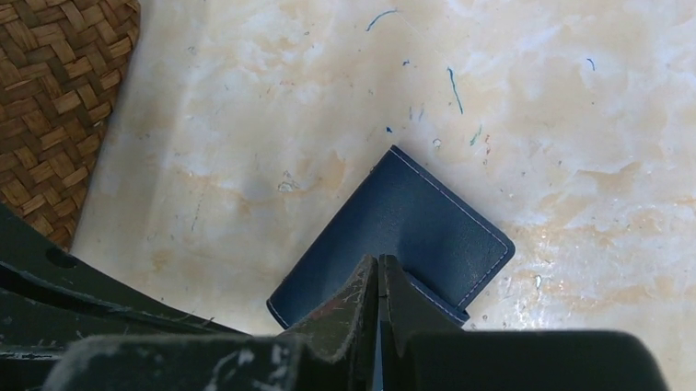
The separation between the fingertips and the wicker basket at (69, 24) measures 19.0 cm.
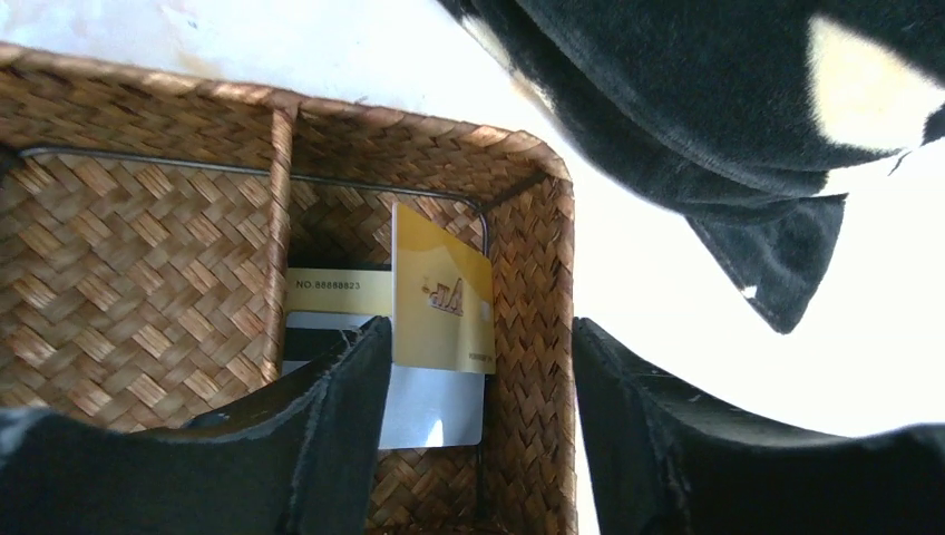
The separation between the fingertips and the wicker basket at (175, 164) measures 14.0 cm.
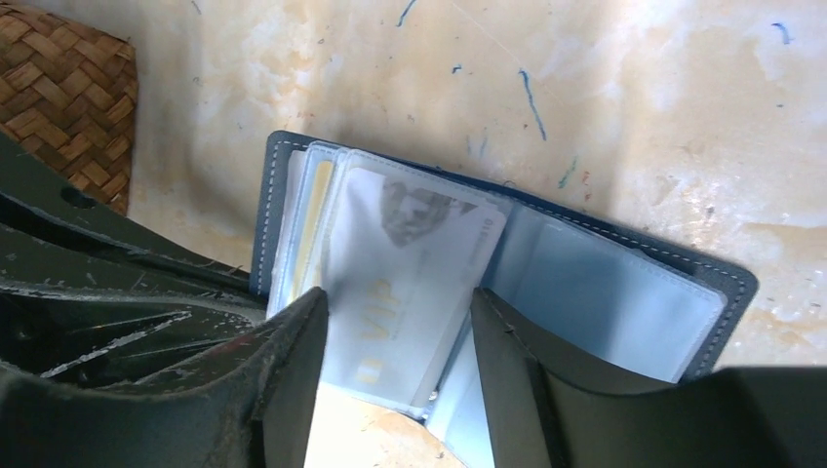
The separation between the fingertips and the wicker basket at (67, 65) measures 16.8 cm.
